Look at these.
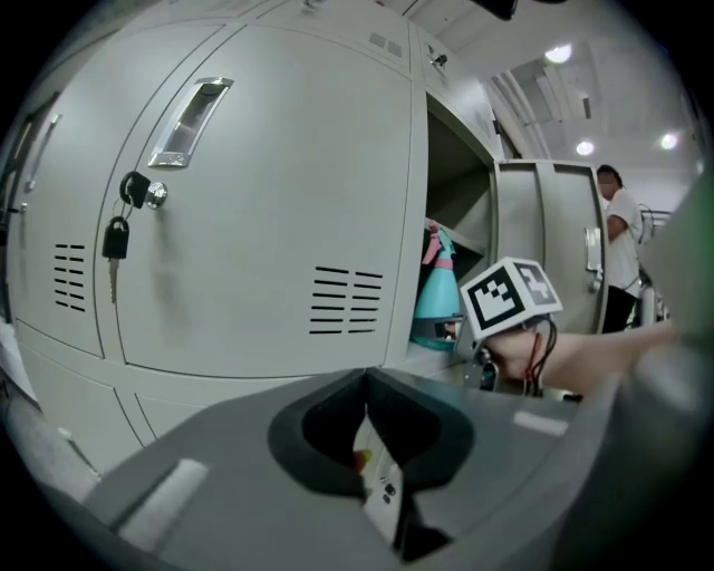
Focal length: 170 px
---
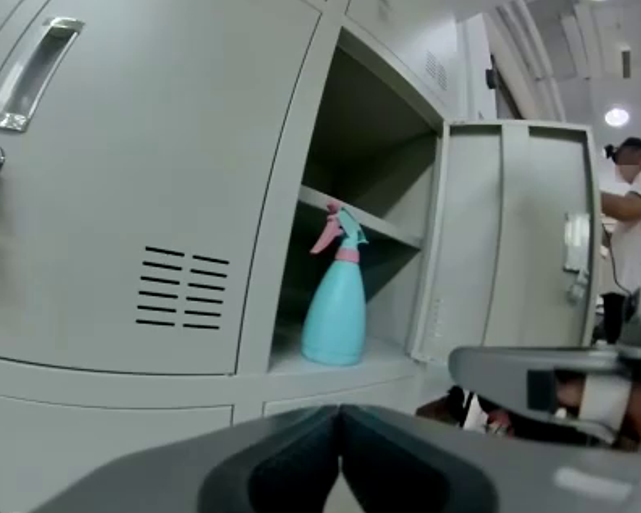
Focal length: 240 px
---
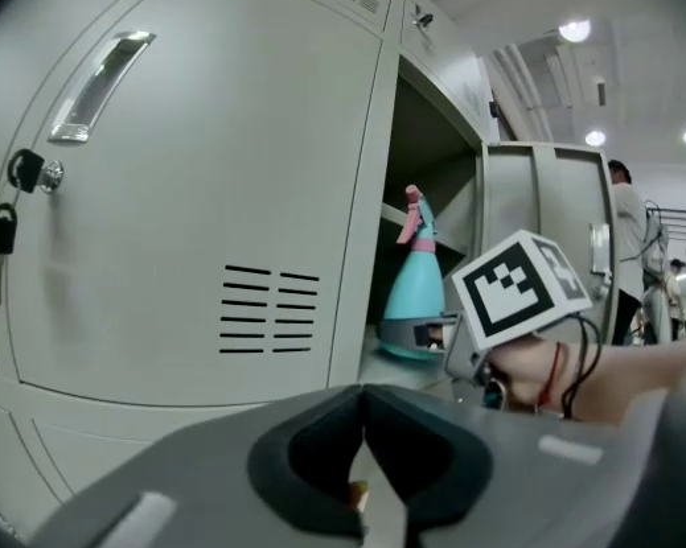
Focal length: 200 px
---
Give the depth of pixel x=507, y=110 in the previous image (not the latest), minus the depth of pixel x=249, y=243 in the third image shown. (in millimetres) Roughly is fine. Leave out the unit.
2948

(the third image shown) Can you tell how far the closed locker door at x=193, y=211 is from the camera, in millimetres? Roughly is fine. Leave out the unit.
104

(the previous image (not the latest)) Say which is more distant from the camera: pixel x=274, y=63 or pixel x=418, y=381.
pixel x=418, y=381

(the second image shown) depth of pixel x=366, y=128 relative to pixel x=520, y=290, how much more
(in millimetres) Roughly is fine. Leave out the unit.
198

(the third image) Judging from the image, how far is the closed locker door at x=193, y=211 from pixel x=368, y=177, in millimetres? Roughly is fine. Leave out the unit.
137

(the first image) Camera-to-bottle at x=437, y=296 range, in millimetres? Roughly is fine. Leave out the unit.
252

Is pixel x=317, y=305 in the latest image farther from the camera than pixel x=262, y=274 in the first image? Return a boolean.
true

